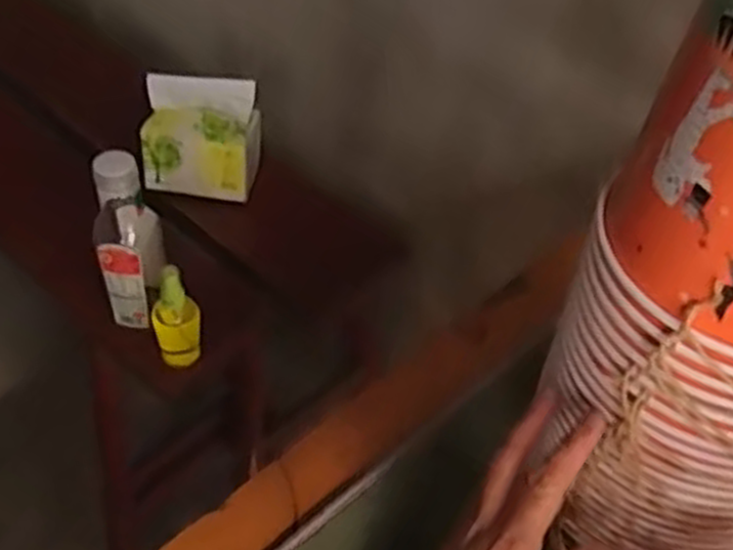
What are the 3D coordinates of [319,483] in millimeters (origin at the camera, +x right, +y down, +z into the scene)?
(-31, 135, 519)

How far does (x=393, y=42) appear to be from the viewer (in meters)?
1.053

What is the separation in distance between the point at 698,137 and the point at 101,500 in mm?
1008

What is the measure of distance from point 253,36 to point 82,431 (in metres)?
0.660

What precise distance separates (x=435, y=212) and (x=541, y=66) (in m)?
0.221

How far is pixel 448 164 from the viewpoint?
1059 mm

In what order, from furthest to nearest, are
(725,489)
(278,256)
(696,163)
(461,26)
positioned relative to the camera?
(278,256) → (461,26) → (725,489) → (696,163)

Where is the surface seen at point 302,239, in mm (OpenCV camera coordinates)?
(-88, -45, 1097)

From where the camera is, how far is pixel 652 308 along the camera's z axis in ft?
1.228

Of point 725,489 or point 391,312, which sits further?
point 391,312

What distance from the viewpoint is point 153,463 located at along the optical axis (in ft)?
3.712

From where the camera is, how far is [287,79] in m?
1.292

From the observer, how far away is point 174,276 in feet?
2.511

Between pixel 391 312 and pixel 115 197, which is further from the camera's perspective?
pixel 391 312

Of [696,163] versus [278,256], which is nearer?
[696,163]

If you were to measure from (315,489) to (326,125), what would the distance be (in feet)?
2.337

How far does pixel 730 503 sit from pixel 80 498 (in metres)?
0.939

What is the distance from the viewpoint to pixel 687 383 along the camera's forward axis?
371mm

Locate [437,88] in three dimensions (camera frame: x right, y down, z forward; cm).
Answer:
(8.5, -22.7, 104.1)

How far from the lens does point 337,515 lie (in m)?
0.492

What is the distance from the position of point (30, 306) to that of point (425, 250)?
823 mm

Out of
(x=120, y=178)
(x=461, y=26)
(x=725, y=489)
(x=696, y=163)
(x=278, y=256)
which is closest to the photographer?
(x=696, y=163)

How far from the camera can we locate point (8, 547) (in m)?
1.101
